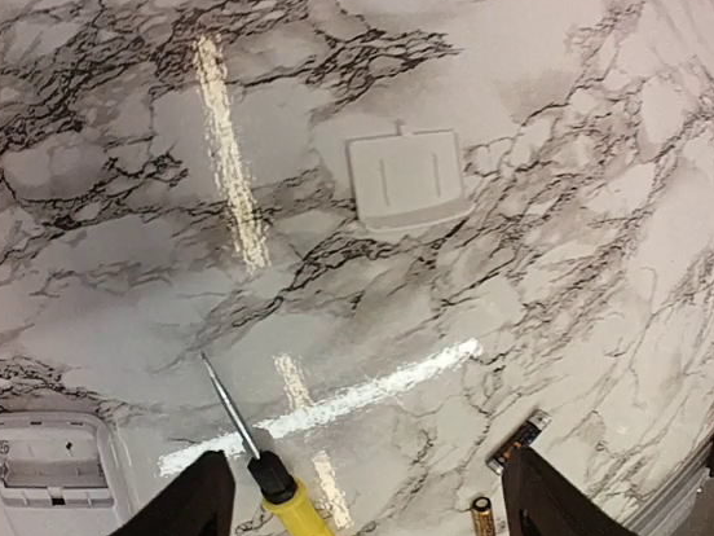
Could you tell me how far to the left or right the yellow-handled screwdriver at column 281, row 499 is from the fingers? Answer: Left: 3.3 cm
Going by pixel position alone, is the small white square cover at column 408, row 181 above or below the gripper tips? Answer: Above
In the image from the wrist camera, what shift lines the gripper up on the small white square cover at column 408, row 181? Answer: Right: 1.6 cm; up: 4.2 cm
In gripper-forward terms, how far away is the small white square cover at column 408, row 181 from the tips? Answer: Roughly 10.1 cm
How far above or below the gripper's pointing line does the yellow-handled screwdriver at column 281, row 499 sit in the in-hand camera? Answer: Down: 6.3 cm
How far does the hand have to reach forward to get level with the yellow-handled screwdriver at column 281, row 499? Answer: Roughly 3.3 cm
